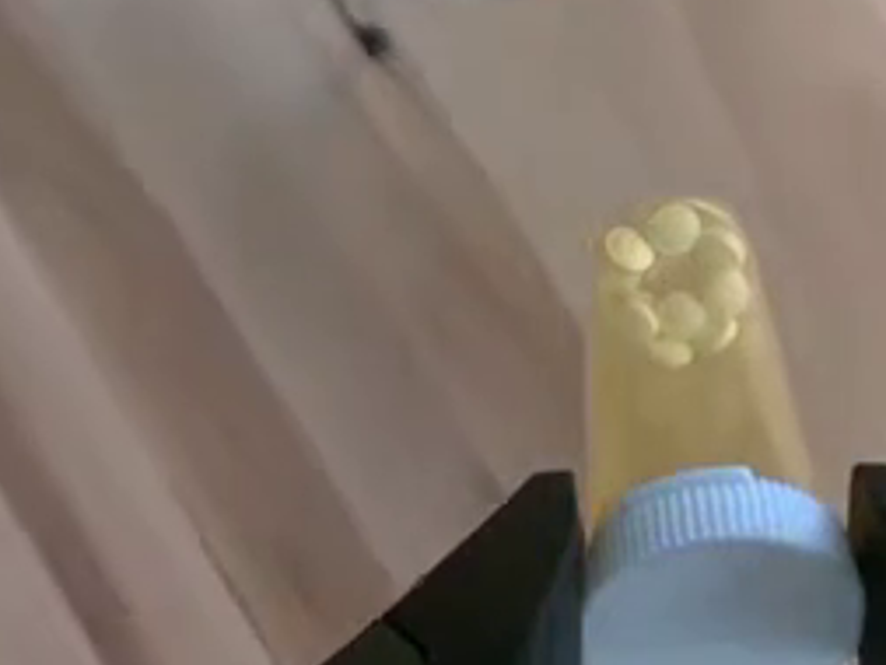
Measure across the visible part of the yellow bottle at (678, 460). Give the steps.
Physical size ≈ 2.3 cm
Edge pixels: (585, 463), (805, 457)
Size in the image = √((805 − 585)² + (463 − 457)²) = 220 px
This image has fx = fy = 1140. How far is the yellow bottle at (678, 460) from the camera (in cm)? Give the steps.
Distance = focal length × physical size ÷ size in the image = 1140 × 2.3 ÷ 220 = 11.9 cm
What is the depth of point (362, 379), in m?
0.354
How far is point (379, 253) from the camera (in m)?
0.358
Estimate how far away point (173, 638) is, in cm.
34.5
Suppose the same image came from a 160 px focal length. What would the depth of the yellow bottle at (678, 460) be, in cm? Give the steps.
Distance = focal length × physical size ÷ size in the image = 160 × 2.3 ÷ 220 = 1.7 cm
